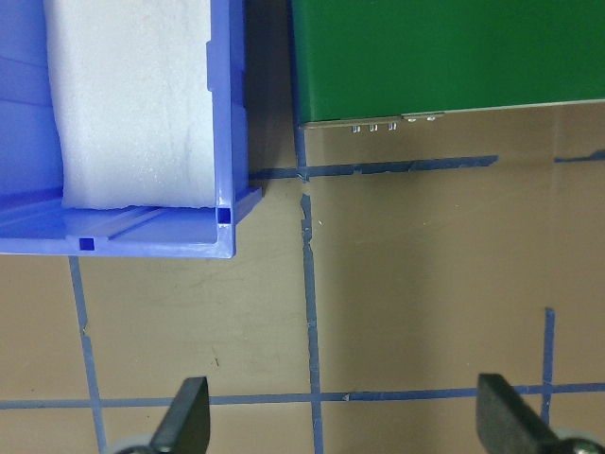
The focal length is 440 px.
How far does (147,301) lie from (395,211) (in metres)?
0.269

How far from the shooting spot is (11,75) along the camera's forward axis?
347 millimetres

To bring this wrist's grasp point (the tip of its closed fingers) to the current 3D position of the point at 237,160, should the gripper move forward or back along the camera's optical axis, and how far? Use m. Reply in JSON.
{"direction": "forward", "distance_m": 0.202}

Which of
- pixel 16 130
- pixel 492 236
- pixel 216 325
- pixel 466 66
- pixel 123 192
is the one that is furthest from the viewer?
pixel 216 325

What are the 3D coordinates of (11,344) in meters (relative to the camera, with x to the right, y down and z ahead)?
(-0.316, 0.125, 0.471)

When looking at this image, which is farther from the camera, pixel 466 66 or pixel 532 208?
pixel 532 208

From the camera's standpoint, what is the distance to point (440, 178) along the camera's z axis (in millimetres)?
420

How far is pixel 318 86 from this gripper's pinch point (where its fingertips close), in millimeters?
244

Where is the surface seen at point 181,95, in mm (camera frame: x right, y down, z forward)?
(-107, -117, 383)

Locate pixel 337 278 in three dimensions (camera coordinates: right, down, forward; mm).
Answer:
(32, 50, 442)

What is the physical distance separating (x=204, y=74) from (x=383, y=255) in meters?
0.237

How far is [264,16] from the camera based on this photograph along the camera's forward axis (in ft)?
1.308

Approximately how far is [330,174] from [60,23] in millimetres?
270

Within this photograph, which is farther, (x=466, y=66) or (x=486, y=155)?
(x=486, y=155)

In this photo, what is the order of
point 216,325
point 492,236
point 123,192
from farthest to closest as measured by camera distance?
1. point 216,325
2. point 492,236
3. point 123,192

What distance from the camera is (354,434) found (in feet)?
1.557

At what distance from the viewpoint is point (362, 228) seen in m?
0.432

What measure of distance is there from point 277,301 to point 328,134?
17.4 cm

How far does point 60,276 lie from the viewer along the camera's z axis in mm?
453

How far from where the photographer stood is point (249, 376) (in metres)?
0.467

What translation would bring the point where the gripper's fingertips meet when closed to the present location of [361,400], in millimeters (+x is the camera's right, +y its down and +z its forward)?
(48, 125, 306)

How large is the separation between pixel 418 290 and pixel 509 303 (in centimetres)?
9.2

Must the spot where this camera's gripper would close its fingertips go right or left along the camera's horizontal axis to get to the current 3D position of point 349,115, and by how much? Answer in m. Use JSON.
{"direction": "right", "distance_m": 0.022}

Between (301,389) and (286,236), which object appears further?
(301,389)

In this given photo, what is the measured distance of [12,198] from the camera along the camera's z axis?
35.3 centimetres

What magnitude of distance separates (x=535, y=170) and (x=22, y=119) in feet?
1.495

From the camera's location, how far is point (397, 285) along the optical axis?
441 millimetres
